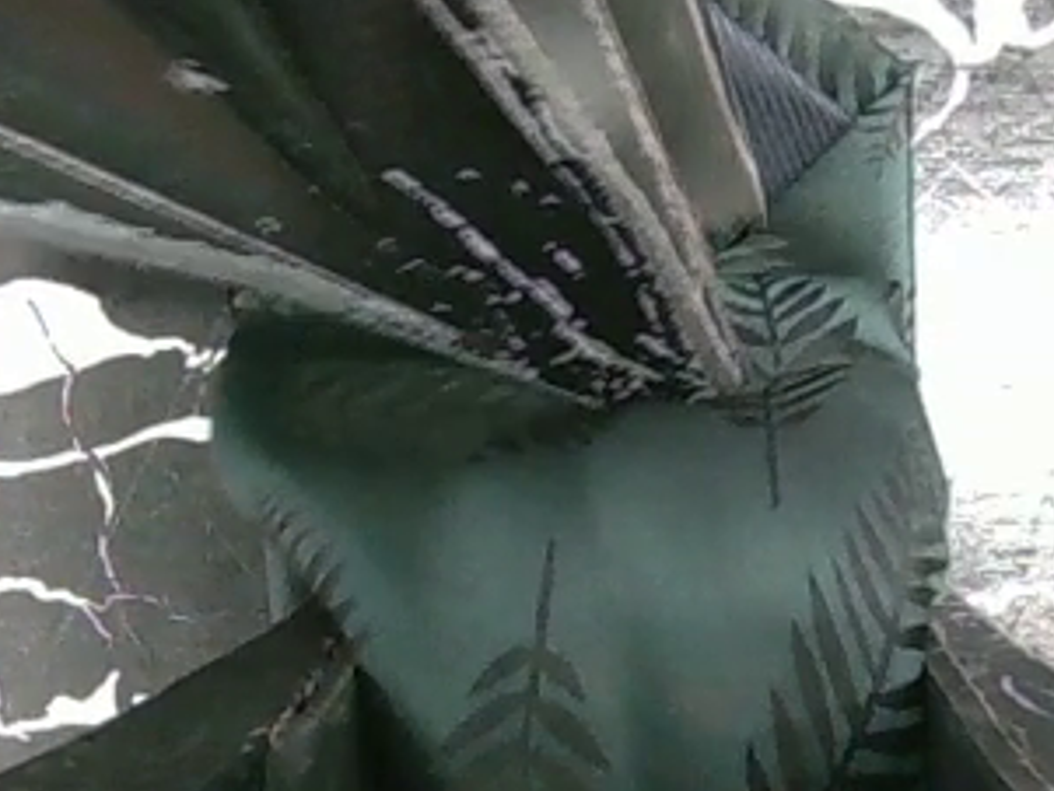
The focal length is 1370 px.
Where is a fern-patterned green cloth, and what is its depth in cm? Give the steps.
Pixel: (632, 617)
Edge pixels: (276, 538), (938, 476)
Size in pixels = √((938 − 276)² + (538 − 476)²) = 665 px
Physical size ≈ 5.8 cm
Depth = focal length × physical size ÷ size in pixels = 1370 × 5.8 ÷ 665 = 11.9 cm
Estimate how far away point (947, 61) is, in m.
0.156
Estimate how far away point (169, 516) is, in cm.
15.9
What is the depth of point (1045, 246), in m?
0.155
